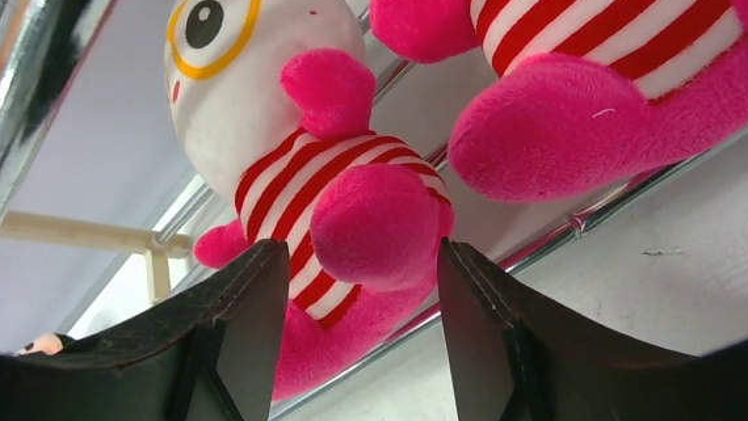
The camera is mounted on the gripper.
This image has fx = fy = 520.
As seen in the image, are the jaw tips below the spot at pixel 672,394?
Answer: no
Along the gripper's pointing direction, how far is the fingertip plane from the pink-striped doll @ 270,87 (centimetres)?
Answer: 6.5 cm
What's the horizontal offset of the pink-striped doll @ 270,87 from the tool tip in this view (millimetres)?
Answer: 31 mm to the left
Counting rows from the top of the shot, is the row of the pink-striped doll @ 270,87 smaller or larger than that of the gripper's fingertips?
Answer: smaller
